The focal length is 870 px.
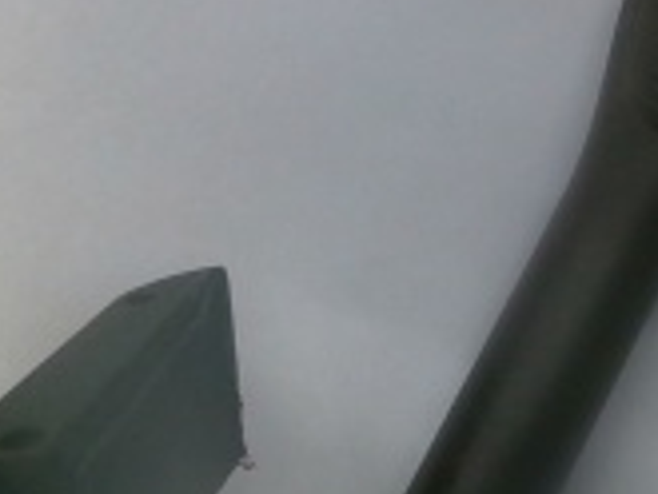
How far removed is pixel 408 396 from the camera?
0.134 metres

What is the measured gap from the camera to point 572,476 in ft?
0.401

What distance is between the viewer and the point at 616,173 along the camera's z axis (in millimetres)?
120

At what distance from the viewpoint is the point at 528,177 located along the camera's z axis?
0.135 metres

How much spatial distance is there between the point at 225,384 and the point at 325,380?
41 millimetres

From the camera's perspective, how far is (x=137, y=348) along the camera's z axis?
8.3 centimetres

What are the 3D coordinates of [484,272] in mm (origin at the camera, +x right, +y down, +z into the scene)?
(25, 4, 134)

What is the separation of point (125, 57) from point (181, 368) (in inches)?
3.77

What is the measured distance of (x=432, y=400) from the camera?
13.2cm

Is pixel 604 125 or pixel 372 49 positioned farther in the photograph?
pixel 372 49

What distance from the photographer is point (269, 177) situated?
0.152m

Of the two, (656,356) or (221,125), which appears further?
(221,125)

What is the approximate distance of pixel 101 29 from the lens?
17.3 centimetres

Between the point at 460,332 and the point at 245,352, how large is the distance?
36 millimetres

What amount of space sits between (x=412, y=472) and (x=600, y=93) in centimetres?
6.5

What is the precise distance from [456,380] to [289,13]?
0.073 meters

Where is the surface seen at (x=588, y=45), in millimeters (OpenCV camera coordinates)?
(42, -33, 137)

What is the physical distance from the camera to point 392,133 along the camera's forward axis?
146 mm

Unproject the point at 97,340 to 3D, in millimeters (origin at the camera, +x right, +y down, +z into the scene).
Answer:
(-21, 9, 86)

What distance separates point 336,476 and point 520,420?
0.033 meters
